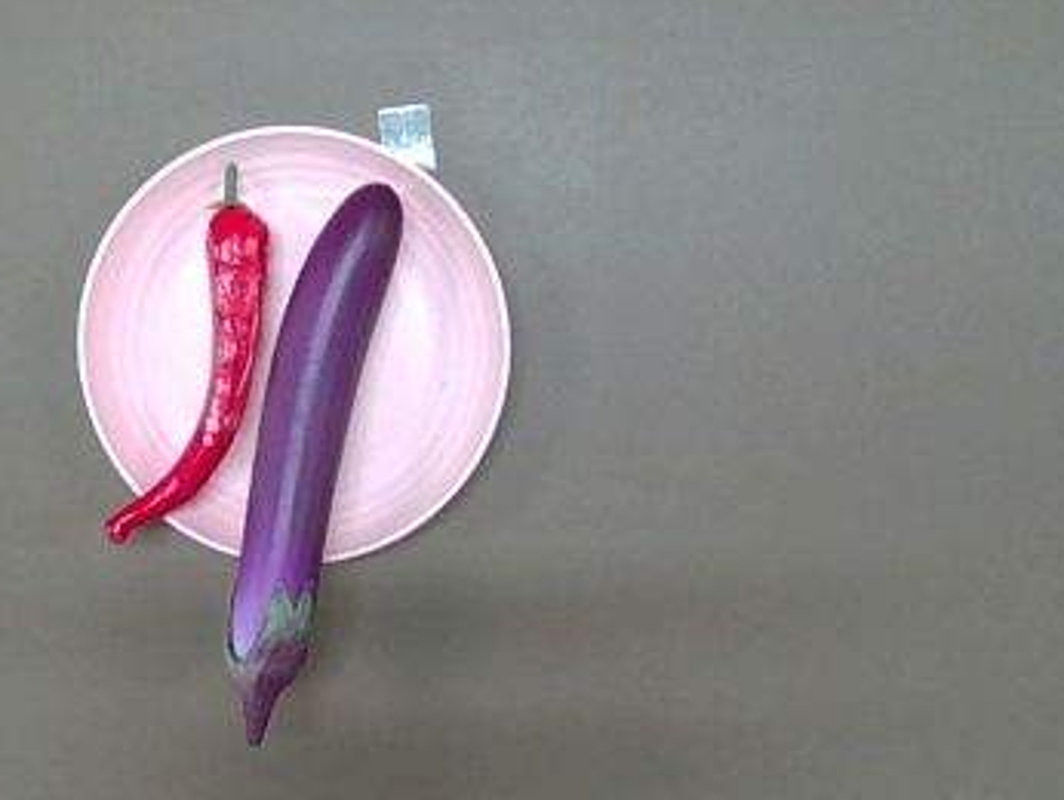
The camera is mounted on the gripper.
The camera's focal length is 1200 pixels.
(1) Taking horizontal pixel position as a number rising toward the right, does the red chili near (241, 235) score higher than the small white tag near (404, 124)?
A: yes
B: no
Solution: B: no
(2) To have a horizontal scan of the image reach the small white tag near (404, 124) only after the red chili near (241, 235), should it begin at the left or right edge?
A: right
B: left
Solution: B: left
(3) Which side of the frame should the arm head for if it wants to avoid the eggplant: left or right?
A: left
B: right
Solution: B: right
